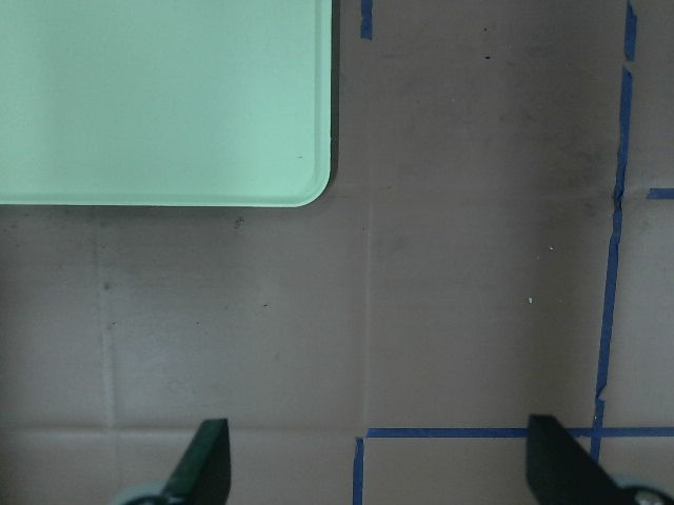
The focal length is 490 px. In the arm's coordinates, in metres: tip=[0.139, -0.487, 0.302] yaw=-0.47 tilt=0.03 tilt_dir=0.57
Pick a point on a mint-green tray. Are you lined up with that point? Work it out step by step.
Mint-green tray: pixel (139, 102)
Spot straight below the gripper: (349, 291)
Offset right in the picture: about -0.182 m
Offset up in the picture: about 0.177 m
Picture right, in the arm's axes = (cos(yaw), sin(yaw)) = (cos(-0.47), sin(-0.47)) = (0.892, -0.453)
Picture up, in the arm's axes = (-sin(yaw), cos(yaw)) = (0.453, 0.892)
Move = offset right * picture right + offset up * picture up = -0.182 * (0.892, -0.453) + 0.177 * (0.453, 0.892) = (-0.082, 0.240) m
Target = tip + move = (0.139, -0.487) + (-0.082, 0.240) = (0.057, -0.247) m
Length of the move = sqrt((-0.082)^2 + 0.240^2) = 0.254 m
Lined up (within 0.02 m)? 0.254 >= 0.02, so no
